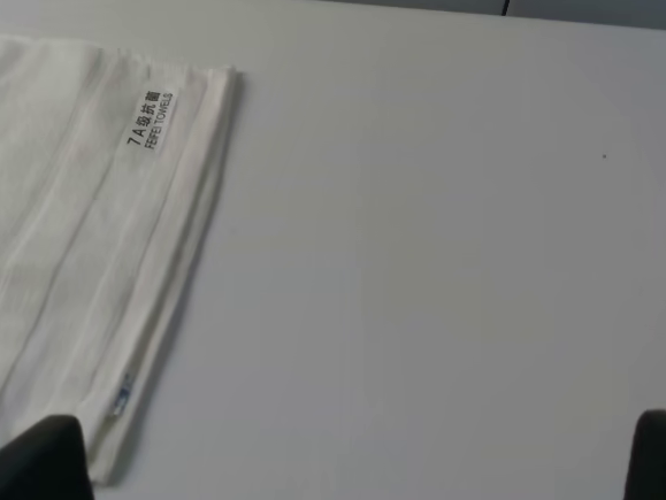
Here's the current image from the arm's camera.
<question>Can you tell how far the towel at (x=58, y=231) is from the camera? (Unit: cm)</question>
<answer>47.2</answer>
<question>Distance of the point at (x=135, y=433) from the lens? (Unit: cm)</question>
<answer>40.4</answer>
<question>Give me the range from the camera to the point at (x=481, y=324). (Unit: cm)</question>
<answer>45.3</answer>
<question>Judging from the image, how far is the towel at (x=58, y=231) from the point at (x=521, y=87)? (Unit: cm)</question>
<answer>37.0</answer>
<question>Depth reading at the point at (x=7, y=168)? (Unit: cm)</question>
<answer>49.9</answer>
<question>how far between the point at (x=481, y=324) and the point at (x=251, y=33)
(Unit: cm)</question>
<answer>31.3</answer>
